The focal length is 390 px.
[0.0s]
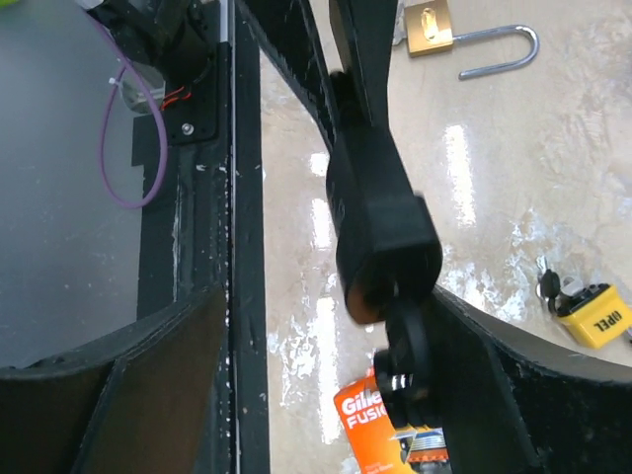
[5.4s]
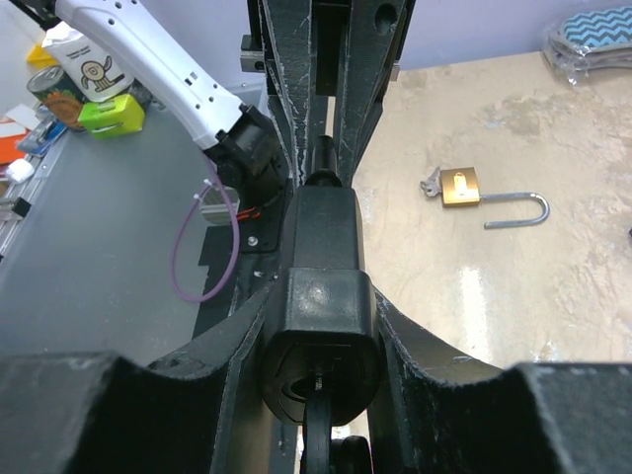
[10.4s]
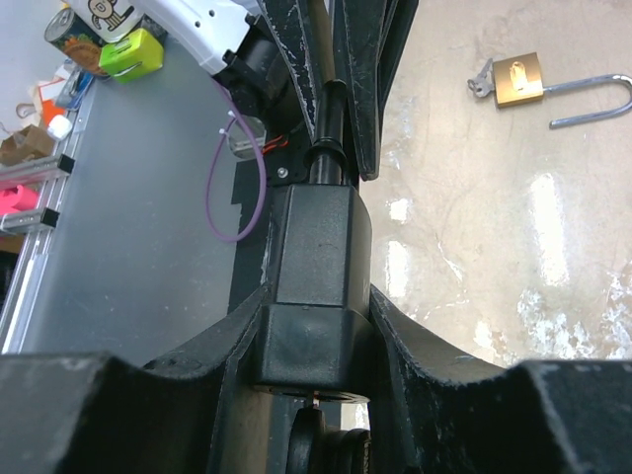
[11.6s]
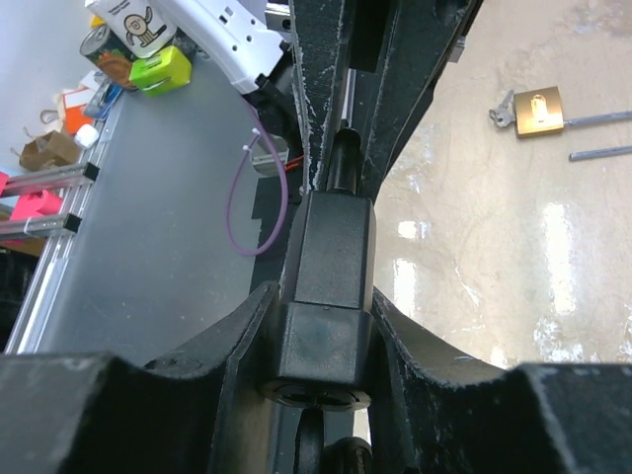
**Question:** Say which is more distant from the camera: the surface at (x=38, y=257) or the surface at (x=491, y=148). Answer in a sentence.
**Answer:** The surface at (x=38, y=257), it's more distant.

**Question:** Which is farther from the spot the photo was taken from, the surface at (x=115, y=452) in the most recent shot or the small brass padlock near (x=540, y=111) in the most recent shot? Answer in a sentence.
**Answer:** I'd go with the small brass padlock near (x=540, y=111) in the most recent shot.

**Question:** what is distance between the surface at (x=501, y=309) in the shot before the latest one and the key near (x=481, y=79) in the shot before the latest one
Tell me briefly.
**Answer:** Around 26.2 centimeters, point to point.

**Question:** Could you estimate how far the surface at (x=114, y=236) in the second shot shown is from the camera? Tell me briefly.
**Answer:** About 62.1 centimeters from the camera.

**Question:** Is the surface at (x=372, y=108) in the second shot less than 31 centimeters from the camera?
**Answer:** yes

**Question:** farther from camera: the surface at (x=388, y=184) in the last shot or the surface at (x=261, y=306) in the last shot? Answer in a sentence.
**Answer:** The surface at (x=388, y=184) in the last shot sits farther back.

